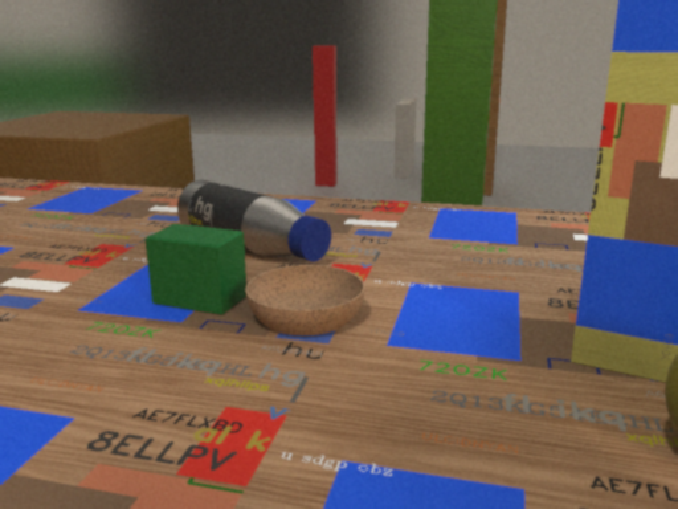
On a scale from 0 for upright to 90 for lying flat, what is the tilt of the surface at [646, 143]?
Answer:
0 degrees
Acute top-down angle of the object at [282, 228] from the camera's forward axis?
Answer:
47 degrees
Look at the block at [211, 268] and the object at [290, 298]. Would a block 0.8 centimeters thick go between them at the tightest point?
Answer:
yes
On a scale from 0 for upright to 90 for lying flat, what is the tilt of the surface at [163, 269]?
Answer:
0 degrees
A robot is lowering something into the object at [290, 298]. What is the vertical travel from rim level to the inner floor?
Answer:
1.4 centimeters
